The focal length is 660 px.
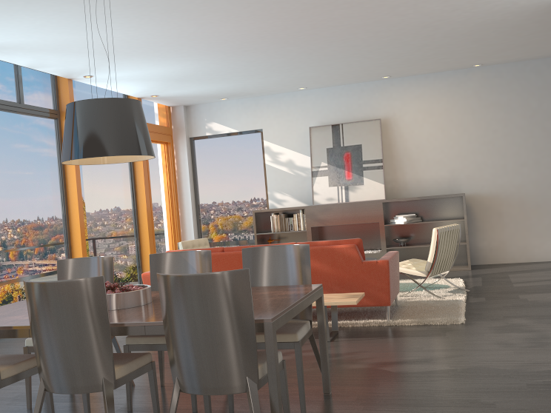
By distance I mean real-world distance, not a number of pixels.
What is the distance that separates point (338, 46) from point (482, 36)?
1.86 m

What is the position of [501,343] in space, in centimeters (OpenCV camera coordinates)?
(179, 108, 526)

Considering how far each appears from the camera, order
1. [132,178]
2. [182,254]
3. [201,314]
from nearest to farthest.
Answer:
[201,314] < [182,254] < [132,178]

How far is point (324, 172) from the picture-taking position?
11.0m

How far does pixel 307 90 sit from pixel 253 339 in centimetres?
865

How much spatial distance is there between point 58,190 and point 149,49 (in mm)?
2415

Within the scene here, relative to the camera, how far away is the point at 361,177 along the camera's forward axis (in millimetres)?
10782

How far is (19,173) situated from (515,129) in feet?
24.1

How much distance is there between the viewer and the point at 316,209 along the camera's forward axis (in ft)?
34.8

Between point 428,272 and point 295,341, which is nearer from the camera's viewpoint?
point 295,341

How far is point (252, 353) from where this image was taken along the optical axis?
307 centimetres

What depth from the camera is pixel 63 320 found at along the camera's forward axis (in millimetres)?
3208

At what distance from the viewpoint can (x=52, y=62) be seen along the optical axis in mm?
7762

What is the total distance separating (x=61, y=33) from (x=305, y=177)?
559 centimetres

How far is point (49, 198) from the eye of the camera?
8.44 metres

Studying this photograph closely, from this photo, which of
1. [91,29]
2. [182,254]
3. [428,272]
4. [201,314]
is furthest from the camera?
[428,272]

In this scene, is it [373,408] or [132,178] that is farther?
[132,178]

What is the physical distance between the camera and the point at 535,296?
7.27 meters

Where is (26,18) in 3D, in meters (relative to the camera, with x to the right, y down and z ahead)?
(-2.30, -1.74, 6.00)

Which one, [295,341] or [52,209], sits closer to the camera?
[295,341]

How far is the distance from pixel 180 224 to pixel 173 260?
7289 mm

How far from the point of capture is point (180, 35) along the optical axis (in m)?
7.09

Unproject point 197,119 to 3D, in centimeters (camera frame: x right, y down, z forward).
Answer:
(-142, -158, 1187)
